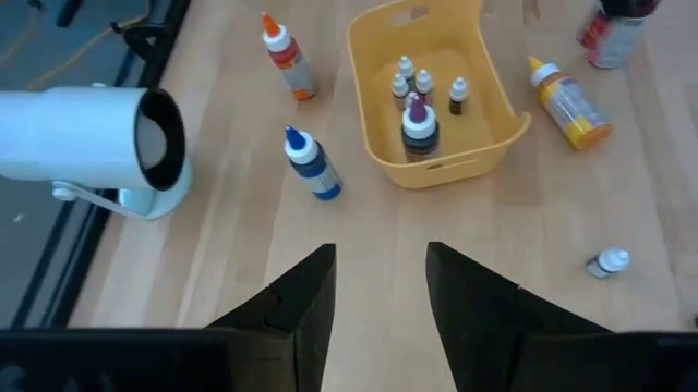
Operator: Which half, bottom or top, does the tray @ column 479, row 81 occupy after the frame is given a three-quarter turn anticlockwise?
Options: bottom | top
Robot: bottom
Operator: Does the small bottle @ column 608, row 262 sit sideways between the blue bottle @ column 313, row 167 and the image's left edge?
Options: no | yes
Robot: no
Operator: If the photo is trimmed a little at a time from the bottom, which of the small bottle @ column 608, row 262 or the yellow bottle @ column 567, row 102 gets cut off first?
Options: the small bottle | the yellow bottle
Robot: the small bottle
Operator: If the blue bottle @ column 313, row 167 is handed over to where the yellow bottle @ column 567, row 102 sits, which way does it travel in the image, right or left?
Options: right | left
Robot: right
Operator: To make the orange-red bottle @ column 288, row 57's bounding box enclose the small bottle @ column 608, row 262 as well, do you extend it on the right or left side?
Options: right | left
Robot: right
